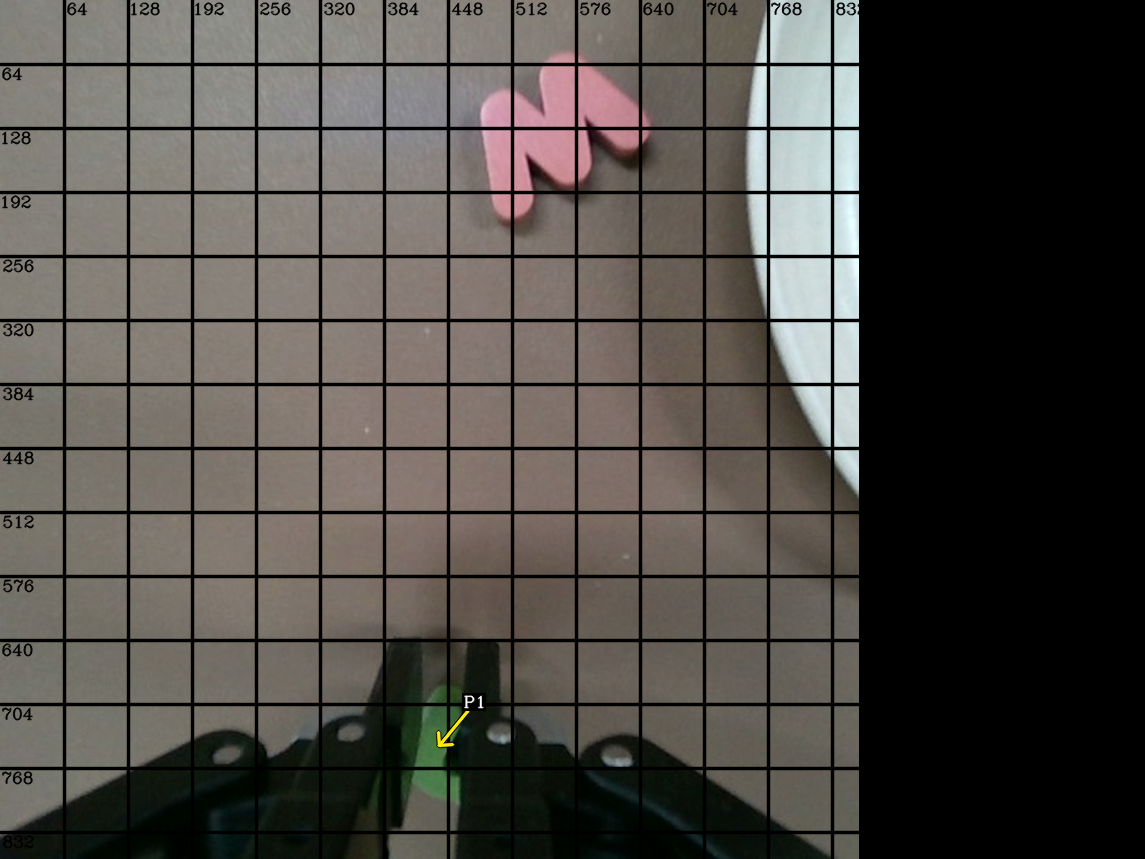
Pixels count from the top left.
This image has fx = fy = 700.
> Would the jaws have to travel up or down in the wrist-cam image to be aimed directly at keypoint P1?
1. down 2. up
1
